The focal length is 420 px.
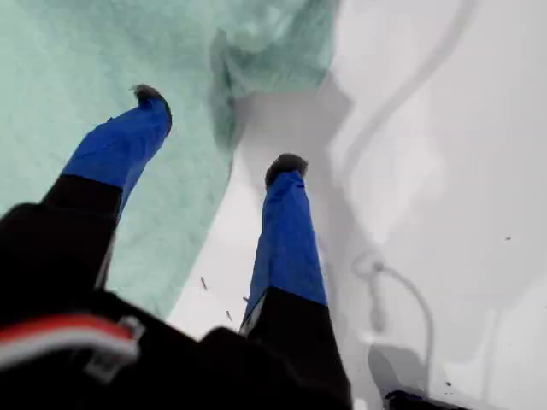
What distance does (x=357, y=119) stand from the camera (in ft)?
0.68

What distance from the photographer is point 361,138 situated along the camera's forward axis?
21.2 cm

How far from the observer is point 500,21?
17.4cm

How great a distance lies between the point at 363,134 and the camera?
211 millimetres

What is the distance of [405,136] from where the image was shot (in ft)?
0.68

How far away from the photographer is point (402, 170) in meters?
0.21

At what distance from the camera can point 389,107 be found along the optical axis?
207 millimetres

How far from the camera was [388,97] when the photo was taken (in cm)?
20.5
